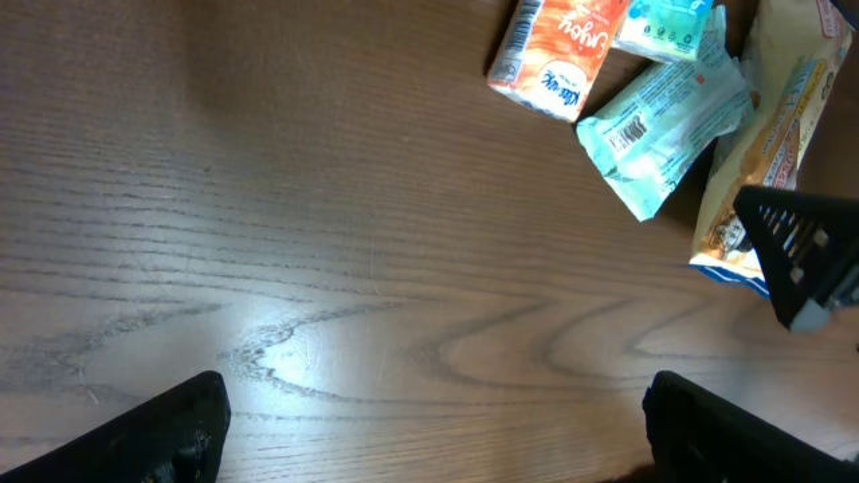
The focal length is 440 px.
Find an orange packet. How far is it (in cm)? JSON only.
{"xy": [559, 38], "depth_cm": 21.9}
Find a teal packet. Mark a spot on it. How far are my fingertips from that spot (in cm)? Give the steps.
Where the fingertips would meet: pixel (428, 396), depth: about 9.5 cm
Teal packet: pixel (685, 105), depth: about 26.7 cm
Forward = object depth - fingertip depth = 26.7 - 9.5 = 17.2 cm
Right of the fingertips: about 15.7 cm
Down from the fingertips: about -11.9 cm
Distance = sqrt(forward^2 + right^2 + down^2) = sqrt(17.2^2 + 15.7^2 + (-11.9)^2) = 26.2 cm
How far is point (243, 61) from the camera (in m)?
0.197
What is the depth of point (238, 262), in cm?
22.5
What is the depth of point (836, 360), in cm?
55.0
